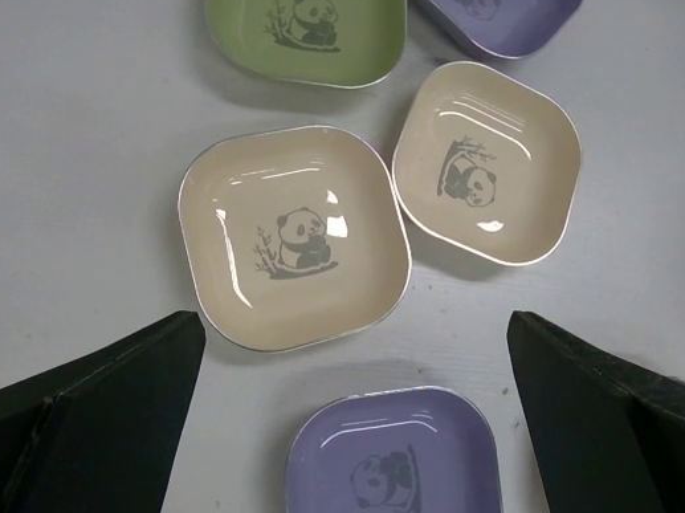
(1) How far is the cream plate at (293,239) from where the picture was taken?
Solution: 37 cm
(2) Quick sanity check: the green plate at (304,7) more than 30 cm out from the camera? Answer yes or no.
Solution: yes
(3) Measured from the camera, is the spot at (53,463) farther than the spot at (163,115)? Answer yes or no.
Solution: no
(4) Is the lavender plate at (392,483) more distant from the camera than 16 cm? Answer yes or no.
Solution: yes
(5) Looking at this photo, what's the depth of the spot at (527,241)?
Solution: 41 cm
(6) Which of the spot at (25,399) or the spot at (611,255) is the shorter distance from the camera?
Solution: the spot at (25,399)
(7) Does the spot at (350,511) lie farther from the camera than the spot at (306,21)? Answer yes or no.
Solution: no
